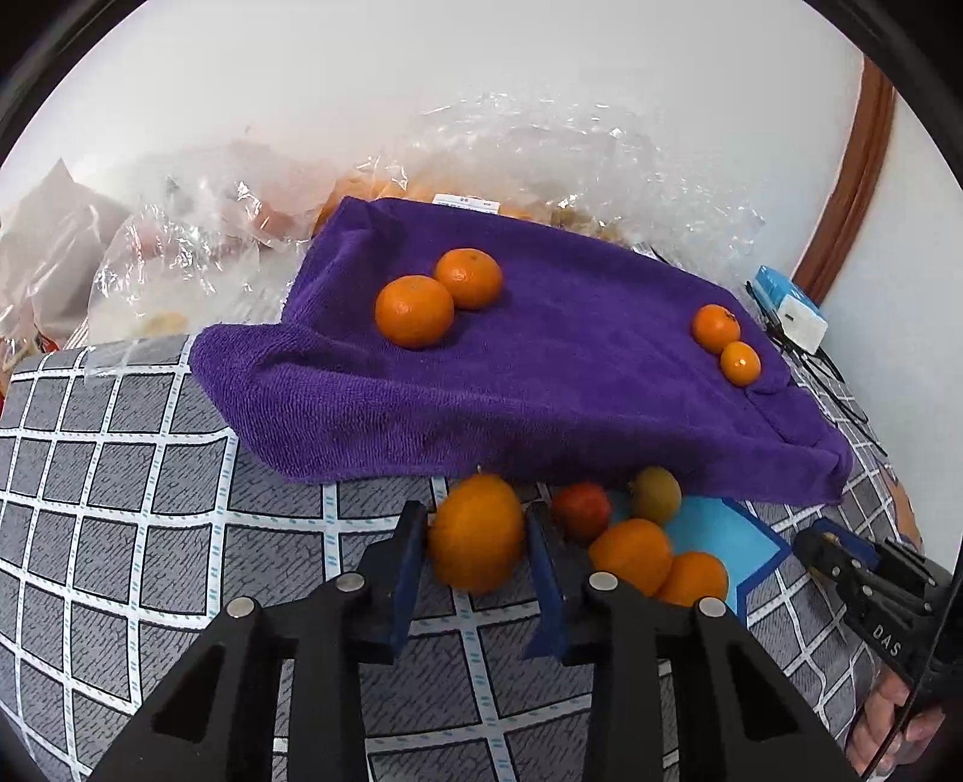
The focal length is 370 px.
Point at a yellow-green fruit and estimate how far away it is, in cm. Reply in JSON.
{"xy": [656, 495], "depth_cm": 13.5}
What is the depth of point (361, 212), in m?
0.198
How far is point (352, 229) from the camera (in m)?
0.195
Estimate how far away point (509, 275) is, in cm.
25.5
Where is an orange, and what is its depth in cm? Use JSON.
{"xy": [413, 308], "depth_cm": 16.7}
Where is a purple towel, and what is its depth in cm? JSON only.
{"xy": [583, 376], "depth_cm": 19.5}
